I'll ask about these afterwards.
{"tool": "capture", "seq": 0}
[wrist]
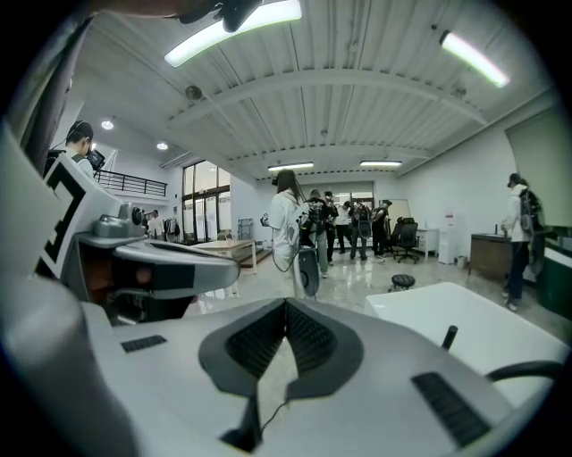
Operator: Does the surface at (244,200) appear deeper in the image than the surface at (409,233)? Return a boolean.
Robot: true
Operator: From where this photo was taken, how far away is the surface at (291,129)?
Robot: about 2.25 metres
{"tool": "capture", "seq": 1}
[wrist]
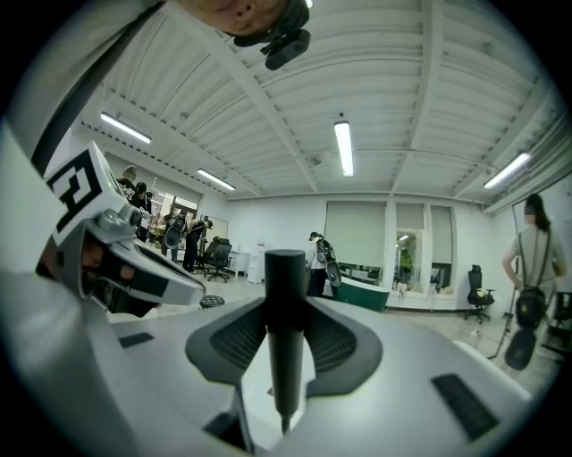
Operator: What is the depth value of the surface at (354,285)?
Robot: about 2.27 metres
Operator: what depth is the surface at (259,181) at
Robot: about 3.78 metres
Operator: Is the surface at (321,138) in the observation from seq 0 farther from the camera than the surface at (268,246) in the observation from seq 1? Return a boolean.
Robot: false
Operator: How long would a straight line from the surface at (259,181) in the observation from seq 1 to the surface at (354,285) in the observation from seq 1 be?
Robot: about 3.57 metres
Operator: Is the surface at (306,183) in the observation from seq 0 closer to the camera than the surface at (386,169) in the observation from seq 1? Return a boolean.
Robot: false
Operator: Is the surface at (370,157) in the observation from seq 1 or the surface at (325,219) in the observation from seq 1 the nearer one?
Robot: the surface at (370,157) in the observation from seq 1
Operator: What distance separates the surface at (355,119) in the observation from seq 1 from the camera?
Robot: about 1.41 metres
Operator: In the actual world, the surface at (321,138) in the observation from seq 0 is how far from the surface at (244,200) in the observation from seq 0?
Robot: about 3.56 metres
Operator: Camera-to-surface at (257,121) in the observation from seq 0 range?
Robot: about 1.95 metres
